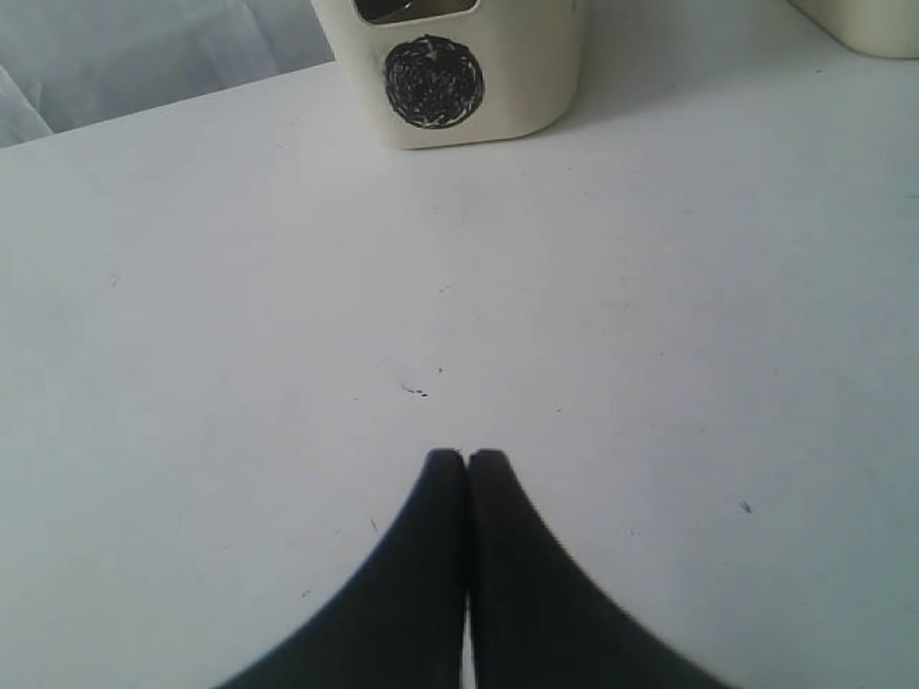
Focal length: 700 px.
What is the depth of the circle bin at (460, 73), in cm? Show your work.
Real span: about 15.5 cm
Edge pixels: (346, 73), (579, 73)
Span in pixels = 579 - 346 = 233 px
Depth = focal length * real span / span in pixels = 700 * 15.5 / 233 = 46.6 cm
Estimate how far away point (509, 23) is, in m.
0.419
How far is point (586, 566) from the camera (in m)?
0.244
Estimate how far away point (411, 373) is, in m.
0.336
